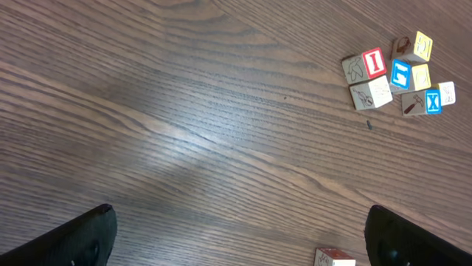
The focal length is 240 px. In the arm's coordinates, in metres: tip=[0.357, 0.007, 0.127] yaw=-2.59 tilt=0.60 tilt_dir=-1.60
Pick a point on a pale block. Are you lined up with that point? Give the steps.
Pale block: at (420, 102)
Where the gripper would land, going straight down: (183, 174)
Gap right in the picture ≈ 0.291 m
Gap up in the picture ≈ 0.084 m
Picture right, in the arm's axes = (cos(yaw), sin(yaw)) = (cos(-2.59), sin(-2.59)) = (-0.852, -0.524)
Picture up, in the arm's axes = (-sin(yaw), cos(yaw)) = (0.524, -0.852)
Move = gap right × picture right + gap up × picture up = 0.291 × (-0.852, -0.524) + 0.084 × (0.524, -0.852) = (-0.204, -0.224) m
New position = tip + move = (0.357, 0.007) + (-0.204, -0.224) = (0.153, -0.217) m
Distance to move = √((-0.204)² + (-0.224)²) = 0.303 m
Lined up (within 0.02 m)? 0.303 ≥ 0.02, so no
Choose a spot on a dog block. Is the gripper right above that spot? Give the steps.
Dog block: at (364, 67)
Where the gripper would land, going straight down: (183, 174)
Gap right in the picture ≈ 0.190 m
Gap up in the picture ≈ 0.114 m
Picture right, in the arm's axes = (cos(yaw), sin(yaw)) = (cos(-2.59), sin(-2.59)) = (-0.852, -0.524)
Picture up, in the arm's axes = (-sin(yaw), cos(yaw)) = (0.524, -0.852)
Move = gap right × picture right + gap up × picture up = 0.190 × (-0.852, -0.524) + 0.114 × (0.524, -0.852) = (-0.102, -0.197) m
New position = tip + move = (0.357, 0.007) + (-0.102, -0.197) = (0.255, -0.190) m
Distance to move = √((-0.102)² + (-0.197)²) = 0.222 m
Lined up (within 0.02 m)? 0.222 ≥ 0.02, so no
